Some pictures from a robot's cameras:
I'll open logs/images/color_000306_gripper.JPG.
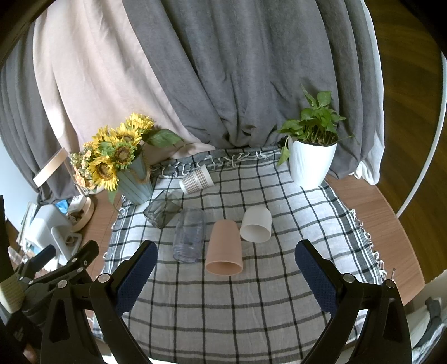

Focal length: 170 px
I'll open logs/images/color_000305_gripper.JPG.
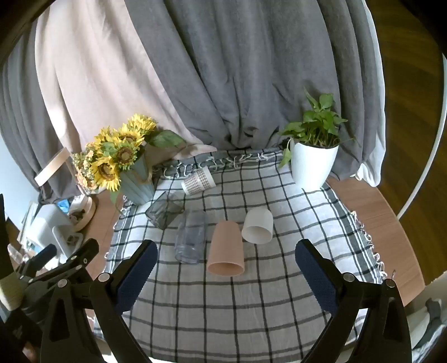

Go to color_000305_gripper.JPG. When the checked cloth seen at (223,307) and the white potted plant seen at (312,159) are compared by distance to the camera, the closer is the checked cloth.
